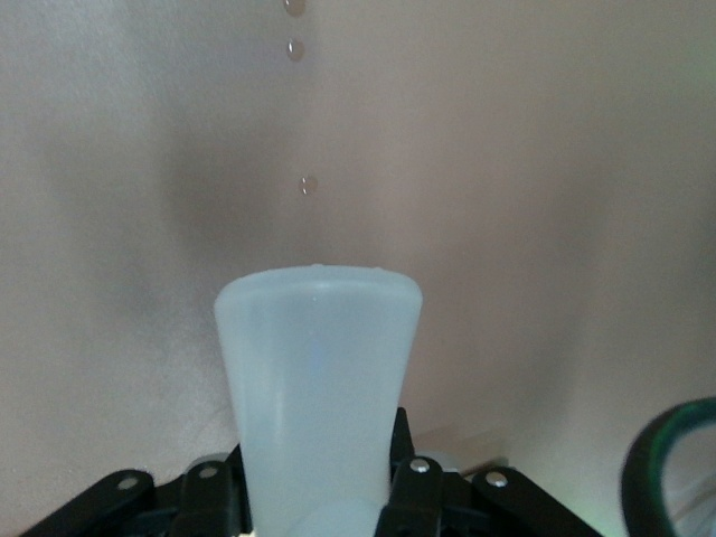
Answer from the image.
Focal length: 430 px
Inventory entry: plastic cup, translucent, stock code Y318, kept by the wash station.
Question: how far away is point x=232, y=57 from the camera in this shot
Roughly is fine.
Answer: It's about 217 millimetres away.

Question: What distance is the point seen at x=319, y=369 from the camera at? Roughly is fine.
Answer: Roughly 115 millimetres from the viewpoint.

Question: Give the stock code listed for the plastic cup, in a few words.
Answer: Stock code Y318

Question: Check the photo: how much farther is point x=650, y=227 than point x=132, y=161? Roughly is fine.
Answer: 193 millimetres more distance.

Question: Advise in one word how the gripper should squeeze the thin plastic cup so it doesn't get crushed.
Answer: Gently

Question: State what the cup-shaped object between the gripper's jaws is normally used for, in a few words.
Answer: Holding drinks

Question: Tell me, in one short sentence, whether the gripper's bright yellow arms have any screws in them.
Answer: The gripper's arms are black, not yellow, and they do have screws in them.

